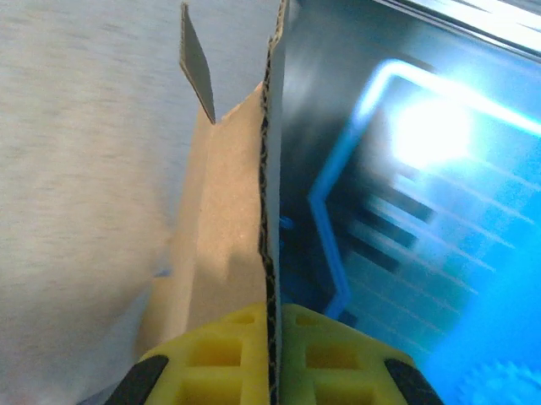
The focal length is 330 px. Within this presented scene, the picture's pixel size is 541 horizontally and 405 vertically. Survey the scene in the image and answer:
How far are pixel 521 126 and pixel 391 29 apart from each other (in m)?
0.20

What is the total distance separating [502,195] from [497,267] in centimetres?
9.4

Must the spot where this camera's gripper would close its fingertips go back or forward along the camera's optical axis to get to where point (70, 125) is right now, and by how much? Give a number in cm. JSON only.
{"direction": "forward", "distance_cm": 13.6}

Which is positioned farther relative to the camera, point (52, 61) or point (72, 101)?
point (72, 101)

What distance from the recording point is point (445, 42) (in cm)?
39.6

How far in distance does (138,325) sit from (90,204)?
317 millimetres

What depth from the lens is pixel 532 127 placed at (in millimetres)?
384

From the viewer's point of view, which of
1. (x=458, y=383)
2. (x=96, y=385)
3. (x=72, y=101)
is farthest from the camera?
(x=96, y=385)

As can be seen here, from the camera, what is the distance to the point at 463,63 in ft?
1.29

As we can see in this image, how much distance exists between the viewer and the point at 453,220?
16.91 inches

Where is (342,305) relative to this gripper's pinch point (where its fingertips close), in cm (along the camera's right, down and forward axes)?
(10.8, 12.2, 40.5)

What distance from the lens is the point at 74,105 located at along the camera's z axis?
0.22 meters

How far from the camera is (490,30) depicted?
1.188 feet

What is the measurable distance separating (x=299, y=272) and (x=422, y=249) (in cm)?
18.0

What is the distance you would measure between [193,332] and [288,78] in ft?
1.46

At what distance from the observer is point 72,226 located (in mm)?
283

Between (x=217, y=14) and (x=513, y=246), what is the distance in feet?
1.44

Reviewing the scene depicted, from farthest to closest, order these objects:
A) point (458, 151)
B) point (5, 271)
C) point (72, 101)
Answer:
point (458, 151)
point (5, 271)
point (72, 101)

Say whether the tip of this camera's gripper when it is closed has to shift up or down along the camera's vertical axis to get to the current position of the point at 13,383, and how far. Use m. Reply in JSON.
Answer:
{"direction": "down", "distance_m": 0.146}

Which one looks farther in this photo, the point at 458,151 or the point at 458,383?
the point at 458,383

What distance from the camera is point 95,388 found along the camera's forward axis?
1.667 feet

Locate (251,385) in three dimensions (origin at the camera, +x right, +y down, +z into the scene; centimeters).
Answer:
(-0.3, 3.1, 5.5)

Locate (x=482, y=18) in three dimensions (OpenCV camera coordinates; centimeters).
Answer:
(23.2, -20.1, 35.7)

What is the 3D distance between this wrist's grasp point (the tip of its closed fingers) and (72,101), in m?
0.21

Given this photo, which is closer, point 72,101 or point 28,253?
point 72,101

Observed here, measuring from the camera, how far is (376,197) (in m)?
0.46

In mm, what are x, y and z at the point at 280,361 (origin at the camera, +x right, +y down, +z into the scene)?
(2, 30, 61)
